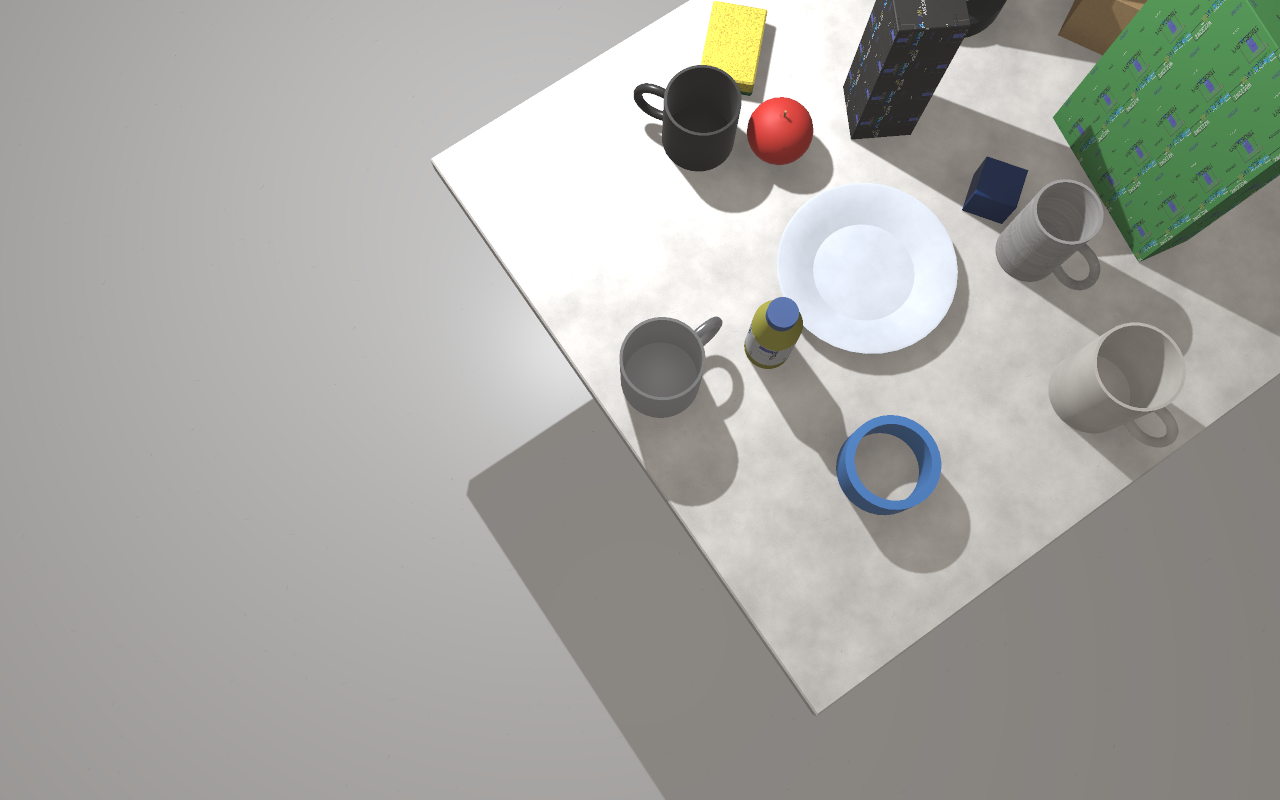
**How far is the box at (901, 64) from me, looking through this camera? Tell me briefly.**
It's roughly 98 centimeters from the lens.

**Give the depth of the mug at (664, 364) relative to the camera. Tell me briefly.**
Looks like 106 centimeters.

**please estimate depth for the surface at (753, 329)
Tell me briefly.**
Somewhere near 99 centimeters.

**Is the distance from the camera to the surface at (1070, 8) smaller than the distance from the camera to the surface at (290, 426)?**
Yep

